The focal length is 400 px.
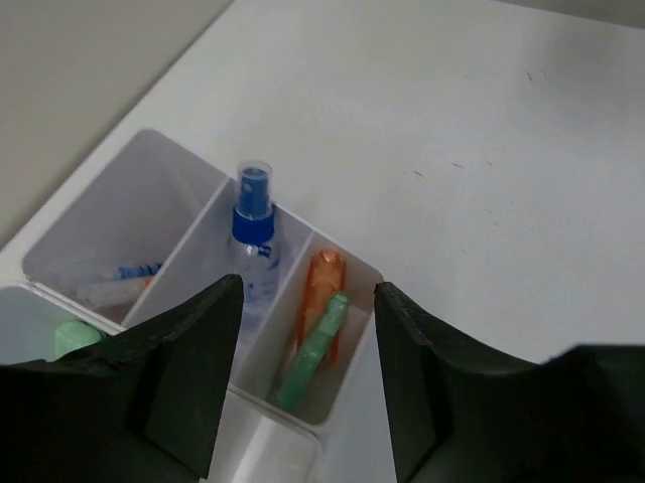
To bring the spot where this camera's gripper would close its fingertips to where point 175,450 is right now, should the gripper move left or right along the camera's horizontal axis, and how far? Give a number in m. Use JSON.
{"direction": "left", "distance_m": 0.026}

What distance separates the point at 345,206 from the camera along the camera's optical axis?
1.103 feet

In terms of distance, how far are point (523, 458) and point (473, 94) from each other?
412 millimetres

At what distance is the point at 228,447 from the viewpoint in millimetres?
224

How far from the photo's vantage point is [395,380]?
4.23 inches

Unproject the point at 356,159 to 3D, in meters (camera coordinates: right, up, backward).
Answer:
(0.031, 0.078, -0.360)

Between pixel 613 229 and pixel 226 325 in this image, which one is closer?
pixel 226 325

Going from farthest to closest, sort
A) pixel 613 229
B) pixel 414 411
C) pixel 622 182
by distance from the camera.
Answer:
pixel 622 182
pixel 613 229
pixel 414 411

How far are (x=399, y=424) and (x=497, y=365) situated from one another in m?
0.04

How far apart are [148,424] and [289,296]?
144mm

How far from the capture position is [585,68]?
1.332 ft

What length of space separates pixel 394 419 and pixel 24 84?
14.19 inches

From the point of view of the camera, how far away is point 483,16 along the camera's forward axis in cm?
45.6

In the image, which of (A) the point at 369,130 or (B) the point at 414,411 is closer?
(B) the point at 414,411

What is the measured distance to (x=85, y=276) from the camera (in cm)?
18.9

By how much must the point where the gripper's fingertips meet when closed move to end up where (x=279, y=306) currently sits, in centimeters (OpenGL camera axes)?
(-1.6, -1.6, -5.9)

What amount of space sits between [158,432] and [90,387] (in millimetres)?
28

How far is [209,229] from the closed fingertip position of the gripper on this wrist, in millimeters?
87

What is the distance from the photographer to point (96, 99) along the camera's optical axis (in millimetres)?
365

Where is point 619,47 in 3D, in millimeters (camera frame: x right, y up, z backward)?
(317, 211, -419)

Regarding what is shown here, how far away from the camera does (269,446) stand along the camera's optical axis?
0.25 meters

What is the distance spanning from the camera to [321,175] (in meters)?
0.35

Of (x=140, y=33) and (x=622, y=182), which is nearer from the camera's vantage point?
(x=622, y=182)

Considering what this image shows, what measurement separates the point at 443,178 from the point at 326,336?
189 millimetres

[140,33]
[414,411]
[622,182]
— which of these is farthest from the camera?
[140,33]

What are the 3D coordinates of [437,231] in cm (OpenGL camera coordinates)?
(9.3, 1.1, -32.1)

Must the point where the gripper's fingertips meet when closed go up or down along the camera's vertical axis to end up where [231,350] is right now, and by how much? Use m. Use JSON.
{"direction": "down", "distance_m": 0.020}
